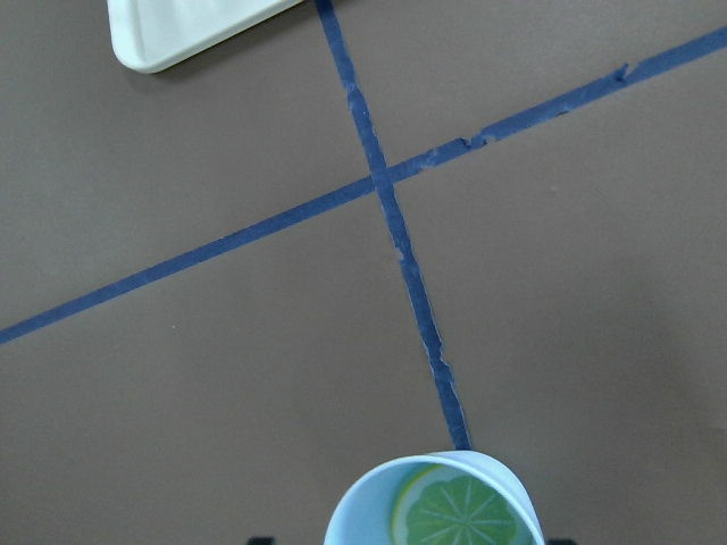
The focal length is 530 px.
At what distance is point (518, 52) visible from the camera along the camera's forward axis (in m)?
0.278

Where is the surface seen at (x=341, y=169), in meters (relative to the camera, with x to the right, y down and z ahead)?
(-0.014, -0.058, 0.301)

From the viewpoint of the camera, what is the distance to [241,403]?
11.79 inches

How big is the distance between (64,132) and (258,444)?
271 mm

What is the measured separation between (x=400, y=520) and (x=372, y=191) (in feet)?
0.551

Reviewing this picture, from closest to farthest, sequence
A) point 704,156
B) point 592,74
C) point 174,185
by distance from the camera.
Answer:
1. point 704,156
2. point 592,74
3. point 174,185

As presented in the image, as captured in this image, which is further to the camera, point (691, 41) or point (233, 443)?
point (233, 443)

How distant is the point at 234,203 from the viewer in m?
0.322

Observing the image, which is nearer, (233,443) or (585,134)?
(585,134)

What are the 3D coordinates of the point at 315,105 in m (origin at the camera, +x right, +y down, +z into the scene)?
(-0.030, -0.099, 0.314)

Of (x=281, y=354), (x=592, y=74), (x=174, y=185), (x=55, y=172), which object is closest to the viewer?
(x=592, y=74)

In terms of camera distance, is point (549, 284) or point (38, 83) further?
point (38, 83)

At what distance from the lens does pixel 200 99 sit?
0.345 metres

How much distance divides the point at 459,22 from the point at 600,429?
22.4 cm

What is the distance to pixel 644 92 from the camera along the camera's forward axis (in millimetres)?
253

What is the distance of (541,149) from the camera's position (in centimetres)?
26.5

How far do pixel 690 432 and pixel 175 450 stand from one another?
0.877 feet

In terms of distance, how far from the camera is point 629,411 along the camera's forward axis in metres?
0.234

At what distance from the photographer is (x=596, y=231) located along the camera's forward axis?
0.250 m

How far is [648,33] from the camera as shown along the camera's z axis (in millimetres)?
257

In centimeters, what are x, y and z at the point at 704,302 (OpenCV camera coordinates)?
(15.0, 1.4, 23.1)

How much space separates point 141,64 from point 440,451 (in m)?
0.313

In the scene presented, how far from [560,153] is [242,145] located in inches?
7.35
